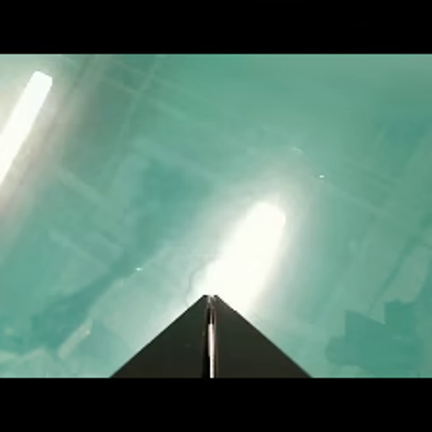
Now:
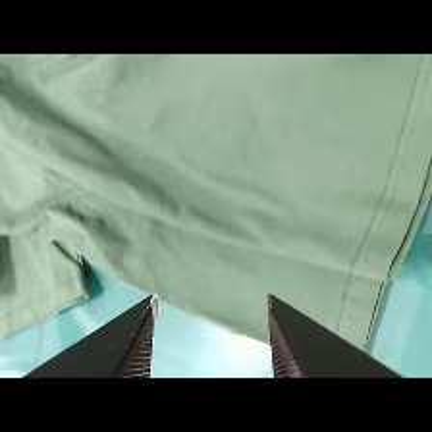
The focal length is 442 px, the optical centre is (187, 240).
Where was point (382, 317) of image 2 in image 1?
out of view
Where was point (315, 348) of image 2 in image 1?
on the gripper
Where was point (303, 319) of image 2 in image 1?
on the gripper
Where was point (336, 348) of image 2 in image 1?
on the gripper
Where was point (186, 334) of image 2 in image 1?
hidden
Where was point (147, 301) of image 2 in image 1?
on the gripper
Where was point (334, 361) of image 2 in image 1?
on the gripper
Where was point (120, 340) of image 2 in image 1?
on the gripper
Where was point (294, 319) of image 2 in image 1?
on the gripper
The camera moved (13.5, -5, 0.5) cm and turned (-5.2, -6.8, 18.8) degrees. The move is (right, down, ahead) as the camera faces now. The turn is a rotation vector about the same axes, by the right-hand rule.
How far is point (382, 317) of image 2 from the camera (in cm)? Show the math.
In image 1: out of view, so can't triangulate
Depth by eye ≈ 30.3 cm
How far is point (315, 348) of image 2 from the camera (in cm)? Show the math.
In image 1: it moves with the camera, so can't triangulate
Depth by eye ≈ 11.9 cm
